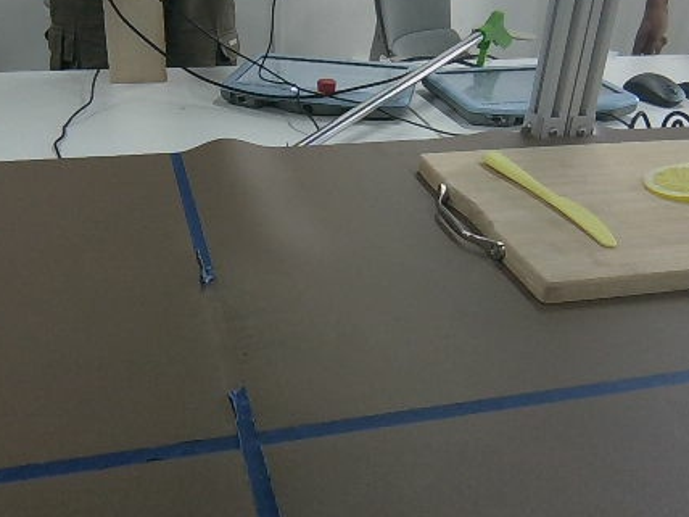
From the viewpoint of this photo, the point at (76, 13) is 151.7 cm away.
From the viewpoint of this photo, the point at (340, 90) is 113.4 cm away.
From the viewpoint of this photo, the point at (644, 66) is 152.4 cm away.
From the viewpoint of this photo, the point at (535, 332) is 47.3 cm away.
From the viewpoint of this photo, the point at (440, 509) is 34.1 cm away.
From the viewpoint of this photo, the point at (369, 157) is 72.1 cm away.
